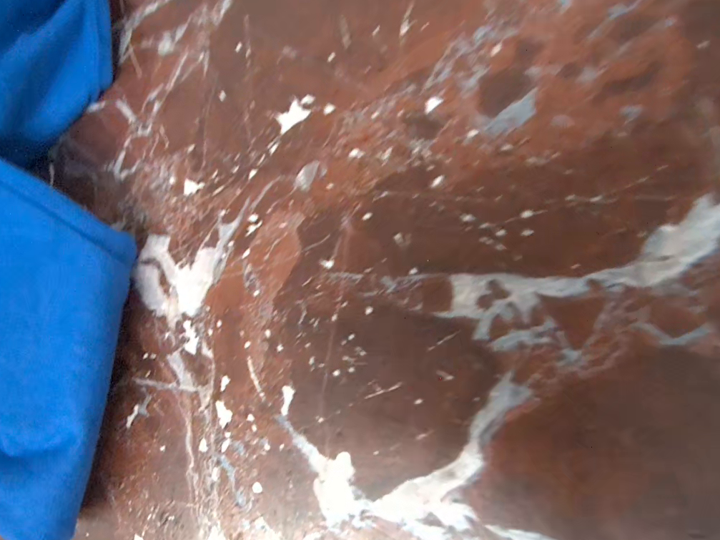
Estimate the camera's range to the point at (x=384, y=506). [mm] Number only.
162

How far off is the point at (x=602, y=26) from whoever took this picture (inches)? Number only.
6.3

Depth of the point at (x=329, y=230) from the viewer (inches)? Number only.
7.0

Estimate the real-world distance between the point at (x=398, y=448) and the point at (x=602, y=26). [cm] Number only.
13.8

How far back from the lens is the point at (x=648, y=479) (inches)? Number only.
5.7

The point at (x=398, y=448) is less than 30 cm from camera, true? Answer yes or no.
yes

